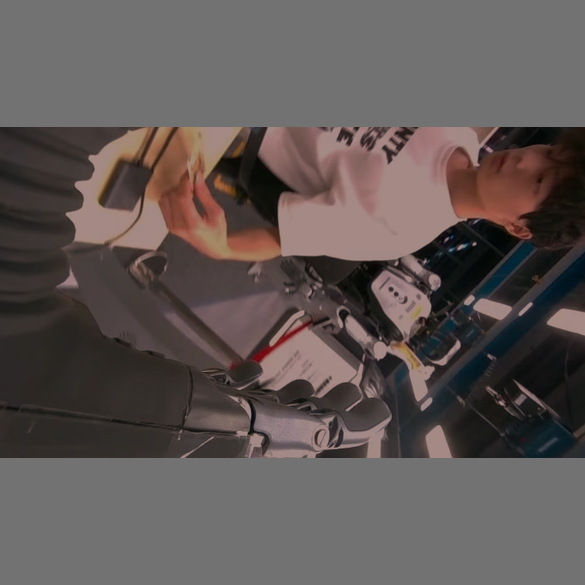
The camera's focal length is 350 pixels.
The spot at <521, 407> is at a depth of 179 centimeters.
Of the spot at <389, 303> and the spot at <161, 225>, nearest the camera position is the spot at <161, 225>.
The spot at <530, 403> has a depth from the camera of 176 centimeters.
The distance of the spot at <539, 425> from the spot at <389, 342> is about 88 centimeters.
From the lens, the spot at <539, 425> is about 174 centimeters away.
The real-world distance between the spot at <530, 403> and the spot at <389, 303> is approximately 90 centimeters.
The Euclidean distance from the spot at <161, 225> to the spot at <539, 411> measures 205 centimeters.
